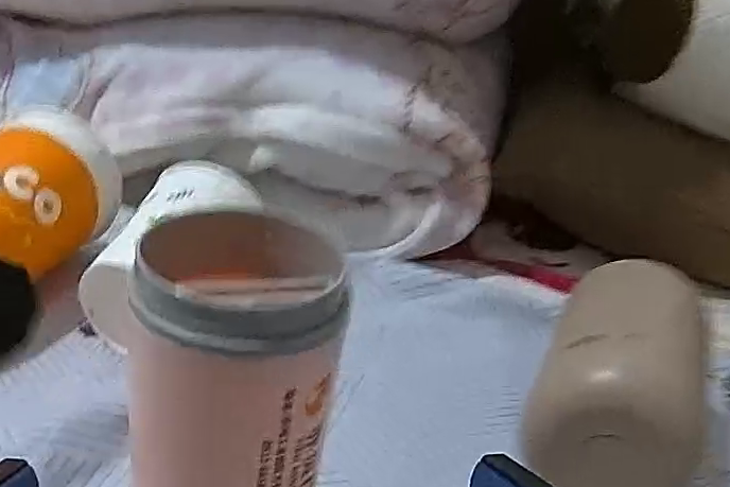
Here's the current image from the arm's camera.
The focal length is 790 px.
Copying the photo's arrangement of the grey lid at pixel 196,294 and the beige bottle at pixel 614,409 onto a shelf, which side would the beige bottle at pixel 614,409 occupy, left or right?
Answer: right
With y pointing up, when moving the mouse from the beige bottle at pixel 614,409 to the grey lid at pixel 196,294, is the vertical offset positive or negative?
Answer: positive
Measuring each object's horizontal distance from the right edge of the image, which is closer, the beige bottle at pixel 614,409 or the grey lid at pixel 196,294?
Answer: the beige bottle
